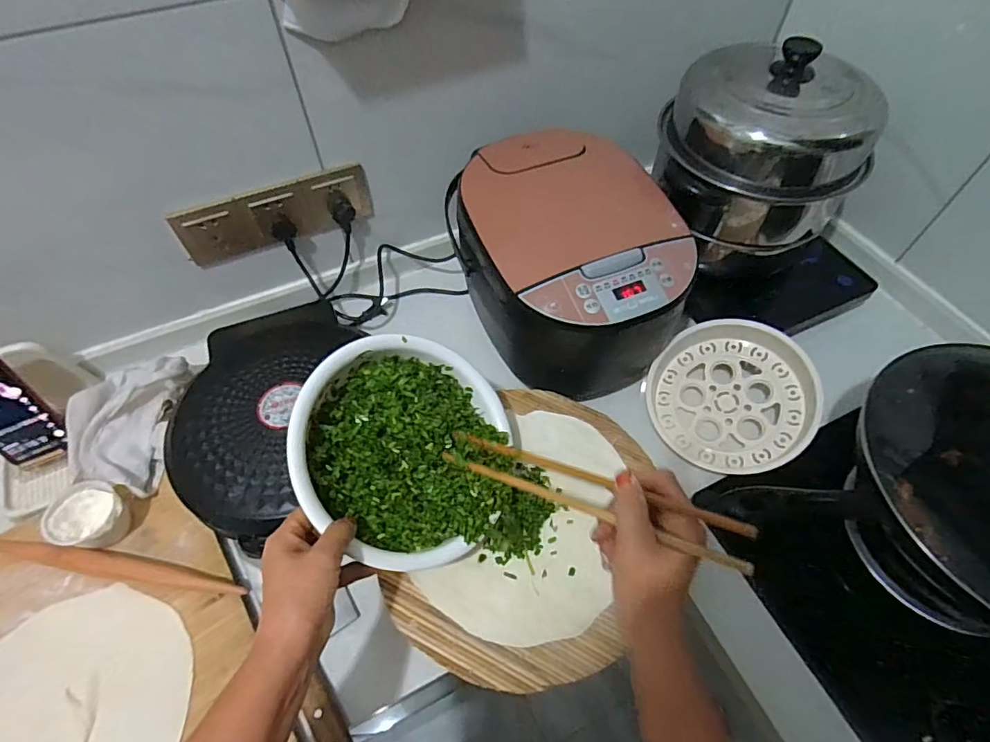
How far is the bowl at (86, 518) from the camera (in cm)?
60.4
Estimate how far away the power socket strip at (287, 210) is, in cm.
72.0
